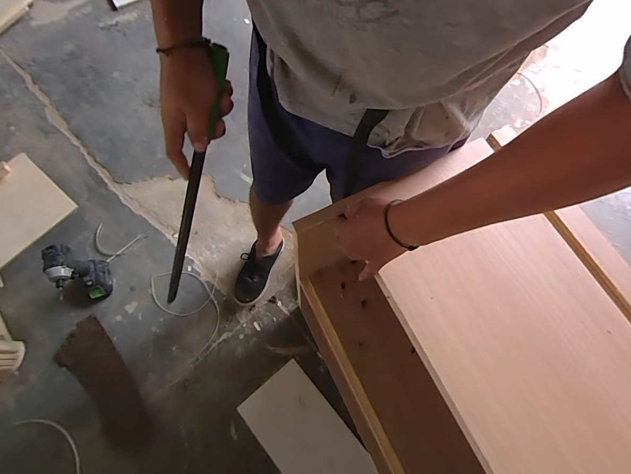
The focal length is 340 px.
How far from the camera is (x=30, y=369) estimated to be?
1.075 metres

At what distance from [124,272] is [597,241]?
125.5 cm

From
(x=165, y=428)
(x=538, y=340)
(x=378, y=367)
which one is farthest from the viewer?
(x=165, y=428)

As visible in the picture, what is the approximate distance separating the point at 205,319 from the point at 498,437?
0.911 m

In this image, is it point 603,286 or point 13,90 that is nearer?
point 603,286

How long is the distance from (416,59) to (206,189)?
44.45 inches

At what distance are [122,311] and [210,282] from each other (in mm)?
295

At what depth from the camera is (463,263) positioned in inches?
18.92

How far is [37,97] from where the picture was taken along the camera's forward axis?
1.408 meters

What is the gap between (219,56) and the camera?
1.218 ft

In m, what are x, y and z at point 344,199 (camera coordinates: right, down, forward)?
(0.044, -0.056, 0.507)

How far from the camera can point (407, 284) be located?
18.52 inches

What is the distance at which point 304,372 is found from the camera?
1071 millimetres

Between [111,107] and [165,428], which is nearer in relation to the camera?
[165,428]

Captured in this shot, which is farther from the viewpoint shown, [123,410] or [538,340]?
[123,410]

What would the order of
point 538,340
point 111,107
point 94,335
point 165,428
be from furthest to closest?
point 111,107, point 94,335, point 165,428, point 538,340

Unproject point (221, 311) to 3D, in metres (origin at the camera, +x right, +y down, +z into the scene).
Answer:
(-0.309, 0.244, 1.123)

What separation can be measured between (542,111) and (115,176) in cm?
174.9

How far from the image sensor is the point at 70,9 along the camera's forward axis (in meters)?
1.596

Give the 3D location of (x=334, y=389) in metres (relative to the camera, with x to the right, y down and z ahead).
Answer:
(0.058, 0.467, 1.052)

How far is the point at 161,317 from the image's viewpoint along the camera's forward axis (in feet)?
3.674

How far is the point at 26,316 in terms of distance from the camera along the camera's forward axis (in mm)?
1128

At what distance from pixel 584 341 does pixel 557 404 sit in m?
0.092
